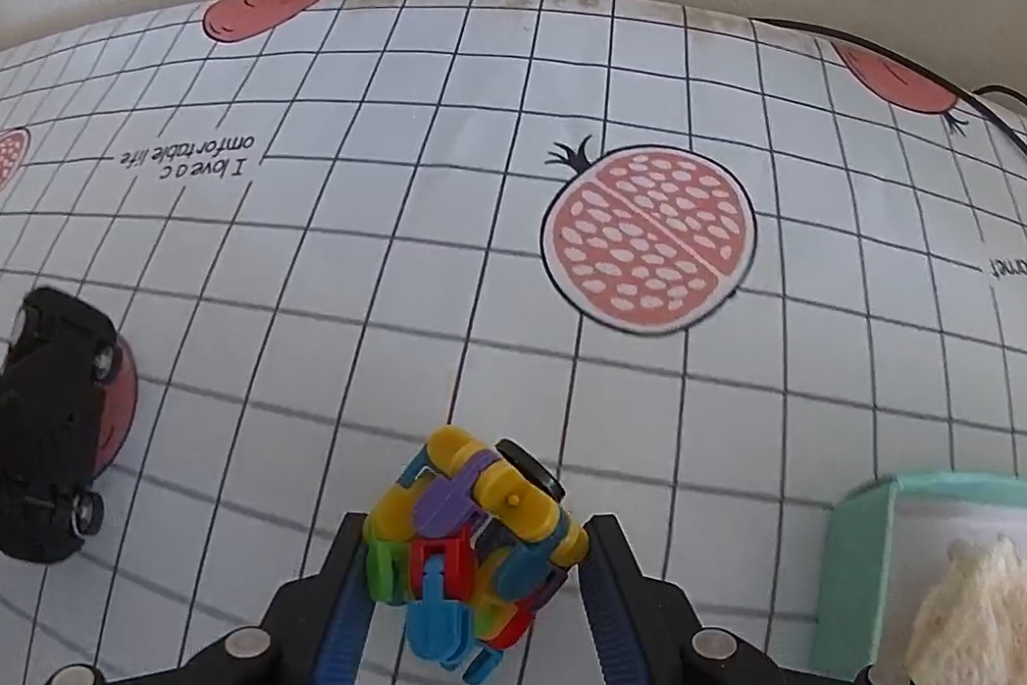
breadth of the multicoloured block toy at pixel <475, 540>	35 mm.
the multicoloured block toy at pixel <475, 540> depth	102 mm.
